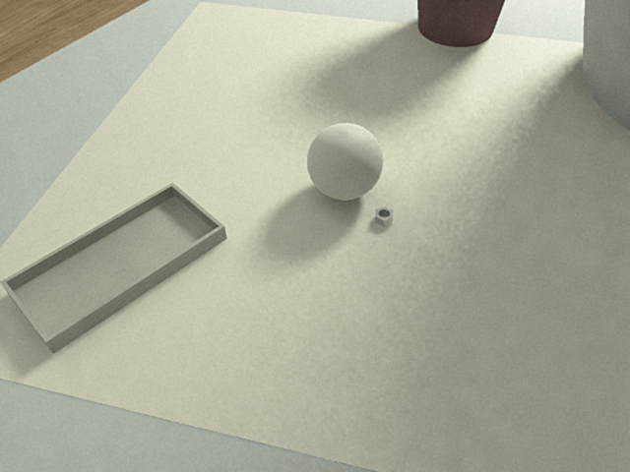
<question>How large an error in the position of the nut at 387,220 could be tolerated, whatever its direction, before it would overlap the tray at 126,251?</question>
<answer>82 mm</answer>
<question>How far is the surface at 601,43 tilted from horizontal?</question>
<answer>76°</answer>
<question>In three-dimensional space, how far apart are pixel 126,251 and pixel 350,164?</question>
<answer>128 mm</answer>
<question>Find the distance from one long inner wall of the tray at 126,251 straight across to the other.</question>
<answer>44 mm</answer>
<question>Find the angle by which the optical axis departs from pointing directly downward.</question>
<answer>42°</answer>
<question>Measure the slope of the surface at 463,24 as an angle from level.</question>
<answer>82°</answer>
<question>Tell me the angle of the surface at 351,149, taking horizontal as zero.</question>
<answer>33°</answer>
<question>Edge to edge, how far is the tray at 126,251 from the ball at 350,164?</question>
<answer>55 mm</answer>
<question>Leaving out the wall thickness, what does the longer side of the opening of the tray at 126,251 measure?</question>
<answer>98 mm</answer>
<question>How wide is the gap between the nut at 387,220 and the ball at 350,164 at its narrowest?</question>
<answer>11 mm</answer>
